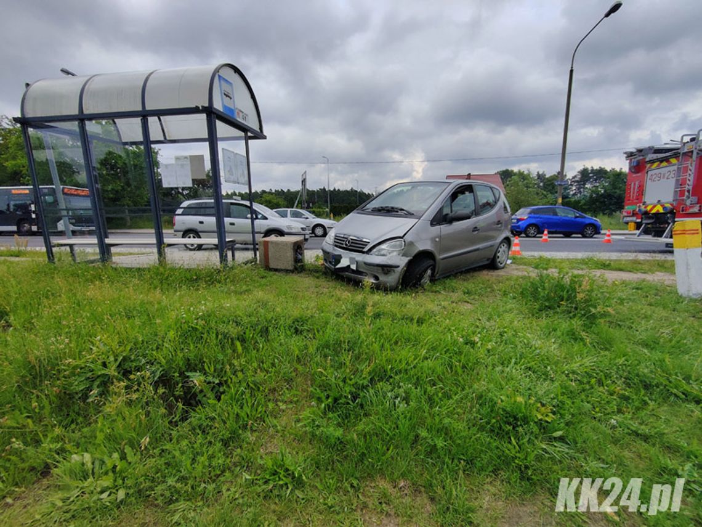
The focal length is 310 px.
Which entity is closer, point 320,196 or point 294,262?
point 294,262

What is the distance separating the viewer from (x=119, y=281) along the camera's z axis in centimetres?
451

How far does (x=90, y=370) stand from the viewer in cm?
226

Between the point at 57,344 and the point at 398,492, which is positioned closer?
the point at 398,492

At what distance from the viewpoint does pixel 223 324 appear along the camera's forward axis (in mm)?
2785

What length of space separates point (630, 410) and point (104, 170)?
835 cm

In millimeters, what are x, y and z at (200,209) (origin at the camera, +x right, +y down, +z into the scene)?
(-3054, -1087, 6203)

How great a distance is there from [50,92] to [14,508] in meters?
6.70

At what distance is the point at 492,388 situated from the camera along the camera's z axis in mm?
2111

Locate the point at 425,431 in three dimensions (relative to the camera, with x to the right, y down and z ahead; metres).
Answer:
(0.45, 1.01, 1.84)

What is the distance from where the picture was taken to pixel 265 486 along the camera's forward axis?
1.61 metres

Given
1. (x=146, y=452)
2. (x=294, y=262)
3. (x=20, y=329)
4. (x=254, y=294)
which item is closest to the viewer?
(x=146, y=452)

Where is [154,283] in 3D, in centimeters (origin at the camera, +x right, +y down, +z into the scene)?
(-287, 30, 446)

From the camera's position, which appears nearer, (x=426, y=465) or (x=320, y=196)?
(x=426, y=465)

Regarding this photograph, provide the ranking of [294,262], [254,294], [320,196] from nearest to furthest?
[254,294] → [294,262] → [320,196]

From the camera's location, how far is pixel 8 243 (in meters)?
13.5

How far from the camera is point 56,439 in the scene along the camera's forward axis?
1.90m

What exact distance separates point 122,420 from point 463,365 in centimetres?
239

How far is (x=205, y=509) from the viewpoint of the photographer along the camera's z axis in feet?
4.91

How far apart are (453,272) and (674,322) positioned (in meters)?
2.64

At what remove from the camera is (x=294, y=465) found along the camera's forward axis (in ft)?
5.54

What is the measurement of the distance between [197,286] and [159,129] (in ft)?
13.4

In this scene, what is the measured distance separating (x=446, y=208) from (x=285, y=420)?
392cm
